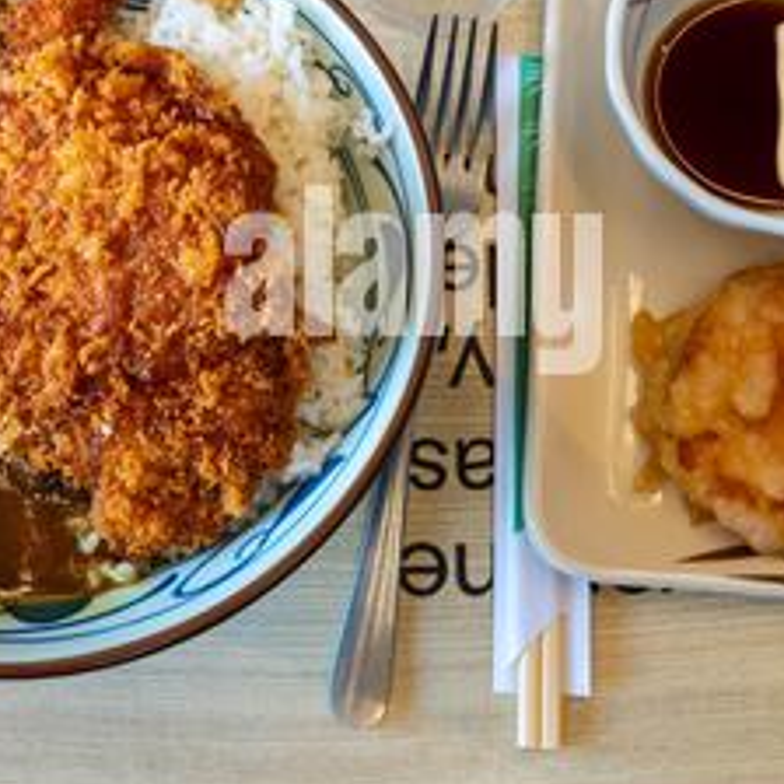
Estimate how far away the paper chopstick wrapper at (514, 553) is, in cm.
31.4
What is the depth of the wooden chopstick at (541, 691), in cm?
30.1
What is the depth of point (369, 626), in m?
0.323
